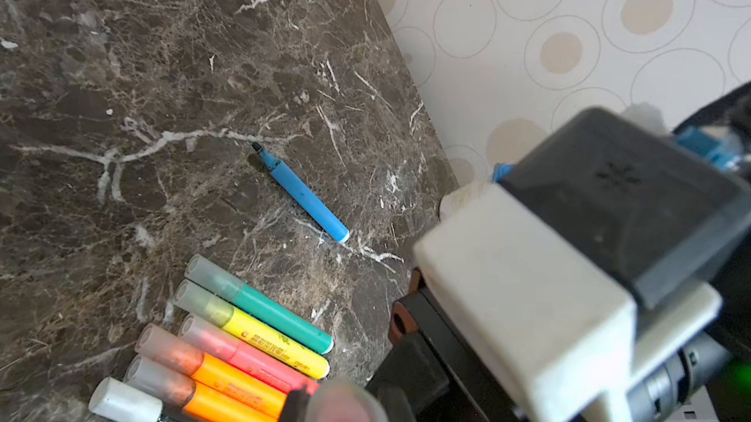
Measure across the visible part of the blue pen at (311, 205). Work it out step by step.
Actual size ≈ 12.1 cm
Opposite edges: (252, 143), (346, 241)
Apparent size = sqrt((346 - 252)^2 + (241 - 143)^2) = 136 px
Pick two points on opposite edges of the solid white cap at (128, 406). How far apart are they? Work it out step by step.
Actual size ≈ 3.4 cm
Opposite edges: (95, 392), (158, 419)
Apparent size = sqrt((158 - 95)^2 + (419 - 392)^2) = 69 px
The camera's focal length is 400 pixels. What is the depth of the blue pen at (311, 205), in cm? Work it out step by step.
Distance = focal length * actual size / apparent size = 400 * 12.1 / 136 = 35.6 cm
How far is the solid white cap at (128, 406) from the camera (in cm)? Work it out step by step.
Distance = focal length * actual size / apparent size = 400 * 3.4 / 69 = 19.7 cm
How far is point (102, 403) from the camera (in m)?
0.189
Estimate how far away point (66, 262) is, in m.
0.207
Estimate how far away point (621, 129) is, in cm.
7.2
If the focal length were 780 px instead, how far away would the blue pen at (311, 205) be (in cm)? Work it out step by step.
Distance = focal length * actual size / apparent size = 780 * 12.1 / 136 = 69.4 cm
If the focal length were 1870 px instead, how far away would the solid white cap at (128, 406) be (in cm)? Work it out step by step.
Distance = focal length * actual size / apparent size = 1870 * 3.4 / 69 = 92.1 cm
